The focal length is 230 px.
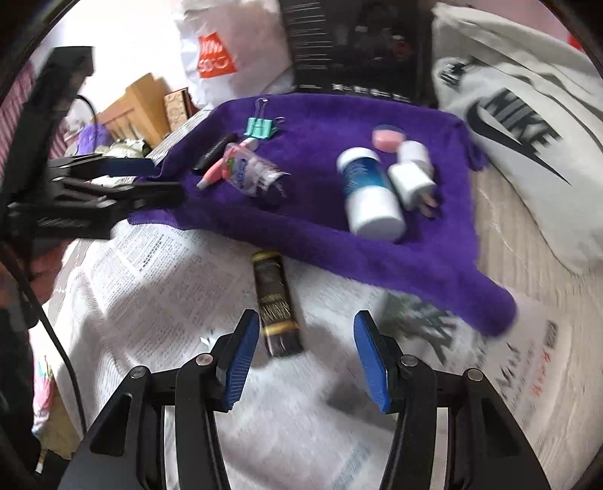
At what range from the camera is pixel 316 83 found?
1.016 ft

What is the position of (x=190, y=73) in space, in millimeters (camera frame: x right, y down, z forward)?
(-225, -358, 303)

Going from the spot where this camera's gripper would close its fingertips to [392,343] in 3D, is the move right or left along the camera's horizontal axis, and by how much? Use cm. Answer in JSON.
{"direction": "right", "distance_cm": 3.4}

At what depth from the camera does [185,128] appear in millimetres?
364

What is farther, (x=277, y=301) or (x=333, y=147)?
(x=333, y=147)

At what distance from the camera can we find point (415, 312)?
5.40 inches

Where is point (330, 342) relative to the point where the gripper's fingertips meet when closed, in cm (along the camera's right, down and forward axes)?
(1.4, 1.8, 0.9)

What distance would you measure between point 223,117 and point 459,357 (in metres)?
0.40

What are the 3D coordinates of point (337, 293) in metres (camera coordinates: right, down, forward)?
(0.021, 0.025, 0.154)

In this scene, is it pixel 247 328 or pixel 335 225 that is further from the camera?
pixel 335 225

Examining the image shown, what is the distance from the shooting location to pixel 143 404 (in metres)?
0.04

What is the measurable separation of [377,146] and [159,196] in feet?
0.67

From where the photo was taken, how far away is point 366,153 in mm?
165

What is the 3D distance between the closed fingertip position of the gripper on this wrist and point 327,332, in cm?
2.2

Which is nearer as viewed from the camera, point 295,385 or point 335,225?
point 295,385

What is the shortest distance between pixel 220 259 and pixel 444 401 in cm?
18.1

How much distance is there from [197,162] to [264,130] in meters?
0.09

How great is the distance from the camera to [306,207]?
191 millimetres

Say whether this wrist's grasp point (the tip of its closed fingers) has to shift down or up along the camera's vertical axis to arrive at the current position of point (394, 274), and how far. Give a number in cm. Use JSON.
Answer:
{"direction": "up", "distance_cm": 2.6}

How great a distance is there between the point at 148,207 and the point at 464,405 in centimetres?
19.3

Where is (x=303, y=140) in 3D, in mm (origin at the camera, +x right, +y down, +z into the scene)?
(-3, -135, 244)

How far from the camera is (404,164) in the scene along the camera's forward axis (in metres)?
0.16

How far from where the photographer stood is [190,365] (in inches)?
2.55

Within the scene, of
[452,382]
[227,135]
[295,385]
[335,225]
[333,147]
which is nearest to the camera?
[452,382]

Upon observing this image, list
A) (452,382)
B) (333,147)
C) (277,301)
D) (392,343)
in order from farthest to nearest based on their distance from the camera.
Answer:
(333,147), (277,301), (392,343), (452,382)

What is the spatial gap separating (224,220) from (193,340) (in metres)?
0.10

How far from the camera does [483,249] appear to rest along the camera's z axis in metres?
0.15
